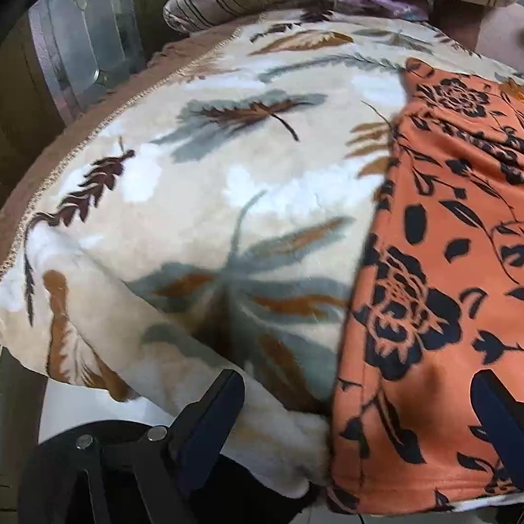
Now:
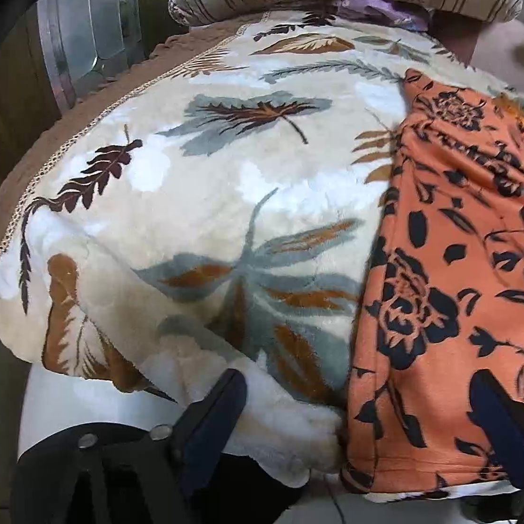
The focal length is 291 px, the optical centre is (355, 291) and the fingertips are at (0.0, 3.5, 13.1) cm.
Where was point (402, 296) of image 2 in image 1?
[395, 299]
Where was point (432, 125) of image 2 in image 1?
[433, 113]
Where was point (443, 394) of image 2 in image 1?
[442, 405]
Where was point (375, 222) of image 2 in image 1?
[367, 218]
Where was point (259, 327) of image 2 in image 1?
[244, 336]
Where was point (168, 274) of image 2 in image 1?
[157, 284]
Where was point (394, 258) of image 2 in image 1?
[387, 258]
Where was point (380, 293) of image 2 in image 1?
[370, 297]
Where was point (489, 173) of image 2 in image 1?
[496, 161]
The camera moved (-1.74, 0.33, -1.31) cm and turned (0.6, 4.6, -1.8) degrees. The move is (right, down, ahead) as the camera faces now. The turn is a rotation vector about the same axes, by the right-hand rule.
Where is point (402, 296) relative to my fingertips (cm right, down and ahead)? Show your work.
Match in image 1: (395, 299)
Lens distortion: small
Without the rotation = (395, 299) rotated by (-0.6, -4.6, 1.8) degrees = (371, 303)
Shift in x = 371 - 402 = -31 px
Pixels from centre = 371 - 355 = 16 px
Depth = (focal length * move right - pixels from centre * move ahead) / shift = (291 * (-1.74) - 16 * (-1.31)) / (-31) = (-506.34 - (-20.96)) / (-31) = -485.38 / (-31) = 15.7 cm
Right of the camera = (x - centre x) * depth / focal length = (402 - 355) * 15.7 / 291 = 2.5 cm
Down from the camera = (y - centre y) * depth / focal length = (296 - 291) * 15.7 / 291 = 0.3 cm
From the fingertips = (right, down, depth) - fingertips = (2.5, 0.3, 15.7) - (0.0, 3.5, 13.1) = (2.5, -3.2, 2.6) cm
Between the fingers? no
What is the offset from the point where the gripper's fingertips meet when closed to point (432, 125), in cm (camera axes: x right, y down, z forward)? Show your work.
Match in image 1: (433, 113)
Lens distortion: too large to triangulate
Depth by eye ≈ 23.9 cm
Right of the camera ≈ 7.4 cm
Down from the camera ≈ -15.9 cm
From the fingertips = (right, down, depth) - fingertips = (7.4, -15.9, 23.9) - (0.0, 3.5, 13.1) = (7.4, -19.4, 10.8) cm
Between the fingers? no
